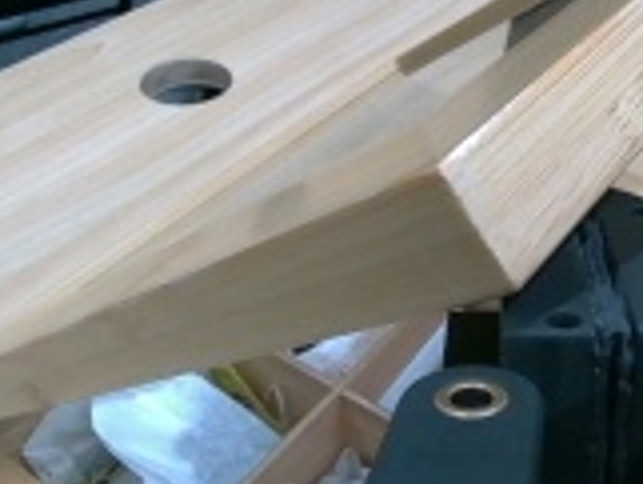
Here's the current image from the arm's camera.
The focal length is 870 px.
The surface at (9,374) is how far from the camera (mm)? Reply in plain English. Roughly 188 millimetres from the viewpoint.
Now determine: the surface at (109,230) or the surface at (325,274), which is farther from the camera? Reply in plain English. The surface at (109,230) is further away.
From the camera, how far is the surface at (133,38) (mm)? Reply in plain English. Close to 560 millimetres.
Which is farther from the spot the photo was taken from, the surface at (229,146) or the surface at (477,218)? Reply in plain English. The surface at (229,146) is deeper.
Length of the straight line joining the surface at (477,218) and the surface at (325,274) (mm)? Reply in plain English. Straight line: 21 millimetres.
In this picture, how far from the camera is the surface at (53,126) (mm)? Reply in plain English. 489 millimetres or so.
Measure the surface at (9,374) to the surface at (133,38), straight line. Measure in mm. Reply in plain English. Best guess: 403 millimetres.
